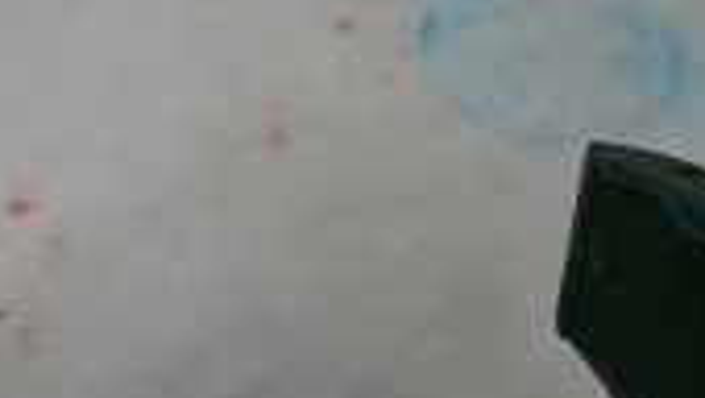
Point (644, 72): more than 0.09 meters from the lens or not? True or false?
True.
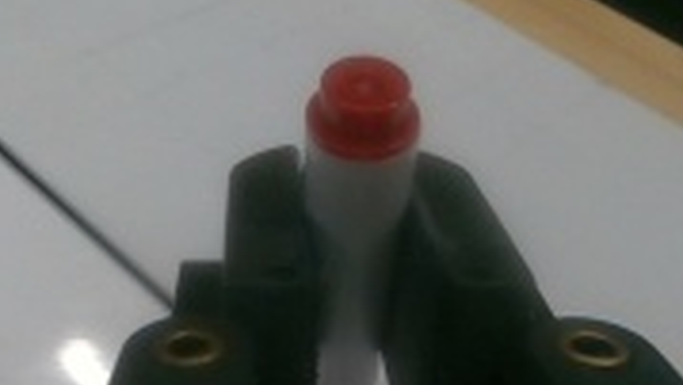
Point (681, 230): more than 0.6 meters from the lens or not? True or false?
False.
